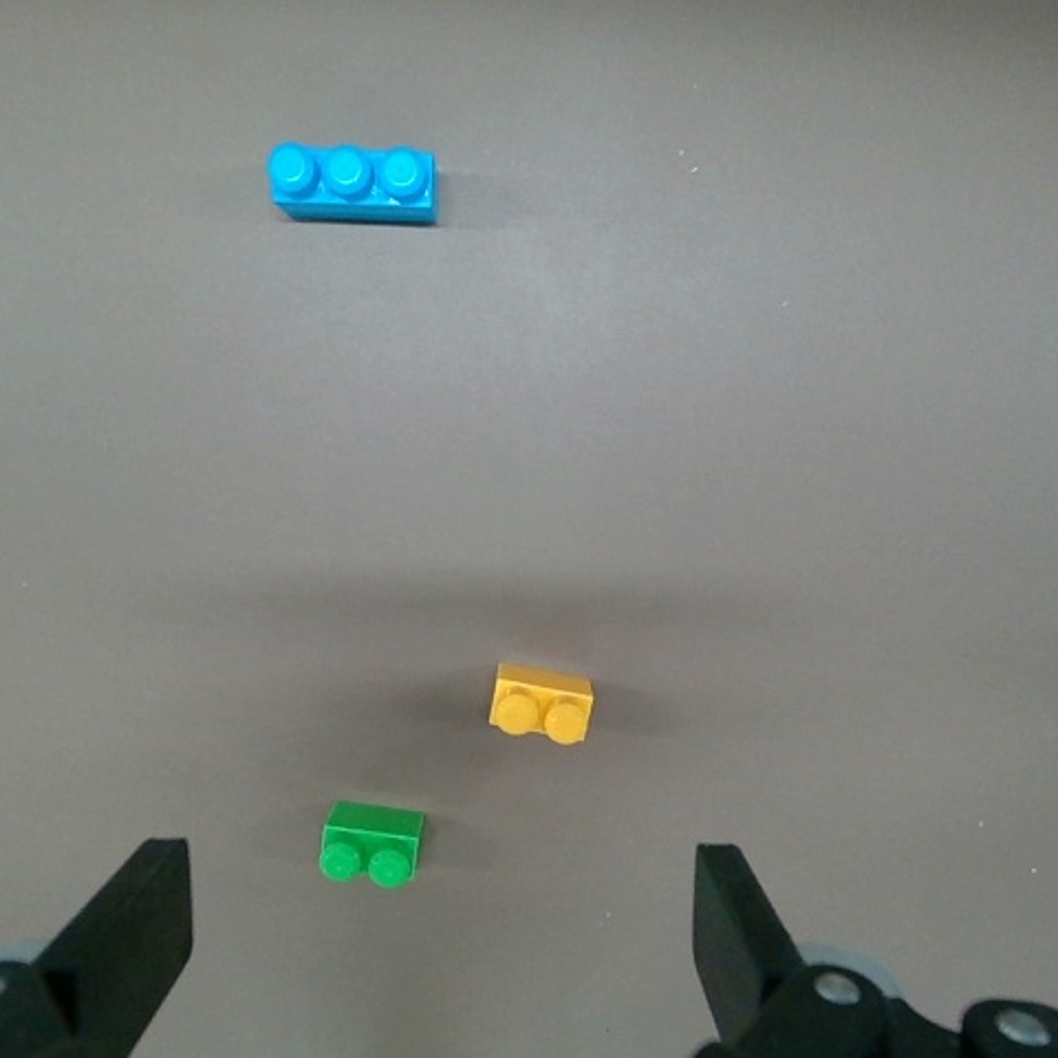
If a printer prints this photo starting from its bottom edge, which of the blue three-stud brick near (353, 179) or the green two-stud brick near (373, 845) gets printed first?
the green two-stud brick
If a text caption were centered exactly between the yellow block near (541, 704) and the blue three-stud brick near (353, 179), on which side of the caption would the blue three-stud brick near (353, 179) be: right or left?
left
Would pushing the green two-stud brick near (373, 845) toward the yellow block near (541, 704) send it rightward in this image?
yes
